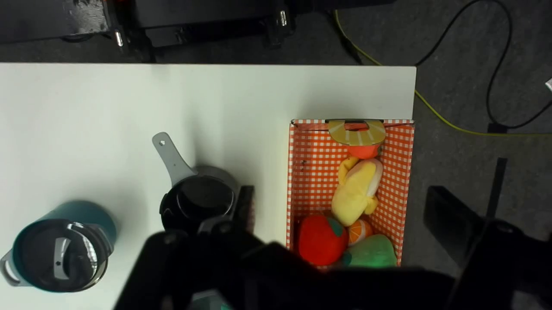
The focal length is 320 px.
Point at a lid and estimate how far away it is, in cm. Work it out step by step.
Pixel: (60, 249)
Edges: (14, 255), (107, 255)
Apparent size = 107 - 14 = 93 px
Real size ≈ 12.4 cm
Distance from the camera = focal length · real size / apparent size = 320 · 12.4 / 93 = 42.7 cm
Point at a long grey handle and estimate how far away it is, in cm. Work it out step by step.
Pixel: (179, 170)
Edges: (161, 132), (184, 178)
Apparent size = √((184 - 161)² + (178 - 132)²) = 51 px
Real size ≈ 7.0 cm
Distance from the camera = focal length · real size / apparent size = 320 · 7.0 / 51 = 43.9 cm
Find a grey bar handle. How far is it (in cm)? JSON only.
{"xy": [14, 282], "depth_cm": 43.9}
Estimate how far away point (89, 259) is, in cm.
43.6
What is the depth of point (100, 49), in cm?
106.9
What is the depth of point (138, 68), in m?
0.475
